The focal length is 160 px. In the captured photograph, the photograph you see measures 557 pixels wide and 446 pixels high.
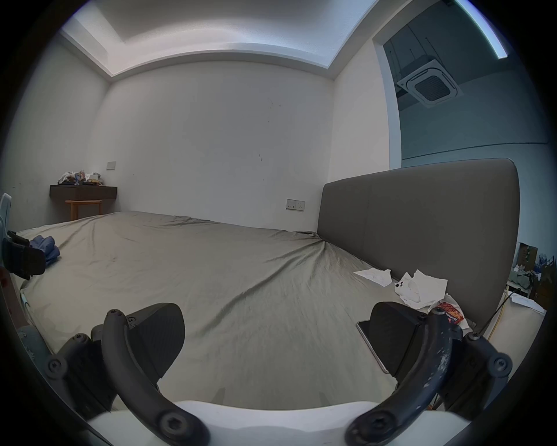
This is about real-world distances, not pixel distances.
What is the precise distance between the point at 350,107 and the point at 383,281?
1.399m

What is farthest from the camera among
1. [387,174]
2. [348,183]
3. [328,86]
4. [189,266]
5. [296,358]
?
[328,86]

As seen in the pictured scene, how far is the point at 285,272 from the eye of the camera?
0.589 meters

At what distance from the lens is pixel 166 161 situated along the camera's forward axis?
1.319m

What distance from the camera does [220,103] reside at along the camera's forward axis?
132.2cm

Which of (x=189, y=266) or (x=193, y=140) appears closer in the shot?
(x=189, y=266)

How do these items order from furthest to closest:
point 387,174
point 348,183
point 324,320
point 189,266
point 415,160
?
point 415,160 > point 348,183 > point 387,174 > point 189,266 > point 324,320

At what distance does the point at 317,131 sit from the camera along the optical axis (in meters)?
1.499

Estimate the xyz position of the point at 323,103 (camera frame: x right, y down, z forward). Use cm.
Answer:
(48.9, -131.7, 146.4)

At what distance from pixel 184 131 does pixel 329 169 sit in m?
1.518

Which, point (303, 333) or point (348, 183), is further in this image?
point (348, 183)

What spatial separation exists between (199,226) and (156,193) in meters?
0.726

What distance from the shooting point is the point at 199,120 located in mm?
1315

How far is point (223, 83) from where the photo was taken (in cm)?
128.7

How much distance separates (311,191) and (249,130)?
2.811ft

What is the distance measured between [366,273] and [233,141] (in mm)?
1495

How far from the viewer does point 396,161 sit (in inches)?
29.92

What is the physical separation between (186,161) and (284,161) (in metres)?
0.952

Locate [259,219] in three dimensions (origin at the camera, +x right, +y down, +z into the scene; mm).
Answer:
(-181, -41, 1526)

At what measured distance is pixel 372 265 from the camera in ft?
2.420

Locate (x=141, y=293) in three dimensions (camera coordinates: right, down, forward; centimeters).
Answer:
(-32.8, 16.9, 28.1)

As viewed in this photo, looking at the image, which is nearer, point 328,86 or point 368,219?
point 368,219

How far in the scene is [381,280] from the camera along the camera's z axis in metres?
0.561
